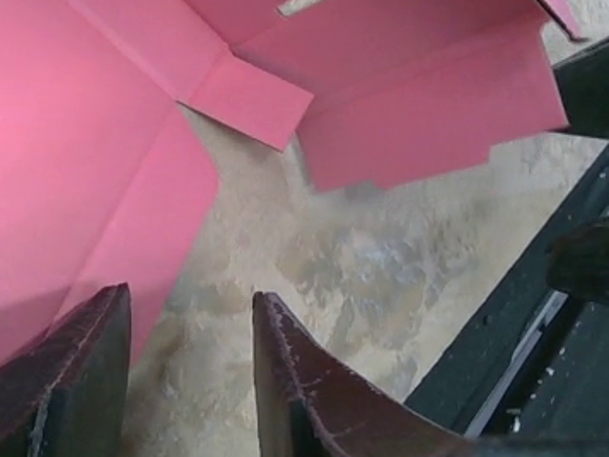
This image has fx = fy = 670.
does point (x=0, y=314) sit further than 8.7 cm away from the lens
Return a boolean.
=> true
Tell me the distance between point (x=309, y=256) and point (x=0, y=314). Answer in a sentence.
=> The real-world distance between point (x=309, y=256) and point (x=0, y=314) is approximately 9.3 cm.
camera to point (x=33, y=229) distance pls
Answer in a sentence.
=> The range from the camera to point (x=33, y=229) is 13.8 cm.
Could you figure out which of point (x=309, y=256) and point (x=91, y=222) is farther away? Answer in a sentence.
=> Of the pair point (x=309, y=256) and point (x=91, y=222), the one farther out is point (x=309, y=256).
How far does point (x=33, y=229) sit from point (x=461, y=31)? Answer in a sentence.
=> The actual distance between point (x=461, y=31) and point (x=33, y=229) is close to 10.3 cm.
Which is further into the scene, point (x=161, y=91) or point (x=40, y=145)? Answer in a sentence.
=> Of point (x=161, y=91) and point (x=40, y=145), the more distant from the viewpoint is point (x=161, y=91).
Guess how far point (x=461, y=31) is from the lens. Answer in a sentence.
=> Point (x=461, y=31) appears at a camera distance of 15.0 cm.
